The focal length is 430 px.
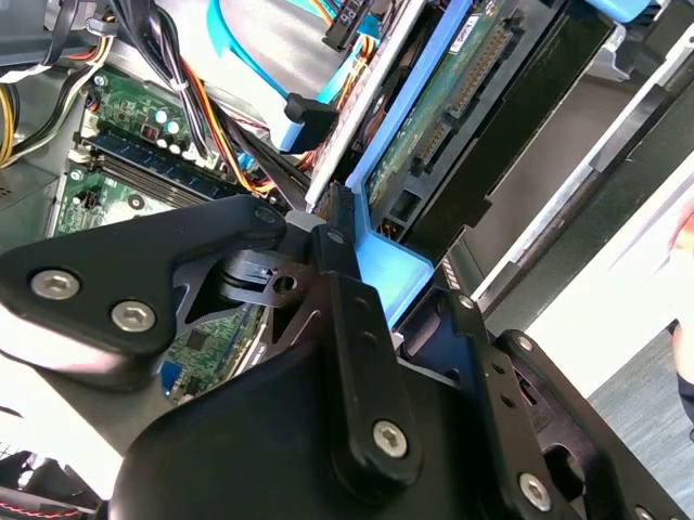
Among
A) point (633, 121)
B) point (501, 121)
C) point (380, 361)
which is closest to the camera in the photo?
point (380, 361)

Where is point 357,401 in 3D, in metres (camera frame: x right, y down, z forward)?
(0.002, 0.022, 0.066)

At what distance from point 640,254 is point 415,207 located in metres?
0.323

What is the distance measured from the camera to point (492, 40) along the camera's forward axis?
0.114 meters

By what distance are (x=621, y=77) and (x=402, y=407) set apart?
6.04 inches

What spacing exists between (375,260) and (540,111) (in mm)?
63

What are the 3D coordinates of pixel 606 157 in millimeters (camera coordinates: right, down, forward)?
(92, -35, 149)

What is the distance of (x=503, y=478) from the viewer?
67 millimetres

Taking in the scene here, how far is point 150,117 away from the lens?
0.286m

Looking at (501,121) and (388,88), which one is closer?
(501,121)

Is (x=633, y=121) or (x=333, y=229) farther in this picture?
(x=633, y=121)

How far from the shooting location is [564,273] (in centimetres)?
16.5

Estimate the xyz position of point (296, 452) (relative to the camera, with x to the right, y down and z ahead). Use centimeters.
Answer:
(-0.7, 2.8, 6.2)

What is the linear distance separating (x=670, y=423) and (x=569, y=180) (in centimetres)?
207.2

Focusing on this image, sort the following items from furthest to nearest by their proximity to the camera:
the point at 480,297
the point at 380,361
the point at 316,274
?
the point at 480,297, the point at 316,274, the point at 380,361

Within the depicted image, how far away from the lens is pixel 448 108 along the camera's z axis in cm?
12.3

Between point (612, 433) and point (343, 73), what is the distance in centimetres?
19.7

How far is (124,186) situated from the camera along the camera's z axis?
1.022 feet

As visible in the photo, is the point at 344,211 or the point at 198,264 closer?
the point at 198,264

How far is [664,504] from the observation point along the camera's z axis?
0.276 ft

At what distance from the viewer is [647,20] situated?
13.2 centimetres

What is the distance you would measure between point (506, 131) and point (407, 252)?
1.79 inches

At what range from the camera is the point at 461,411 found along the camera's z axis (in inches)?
3.37
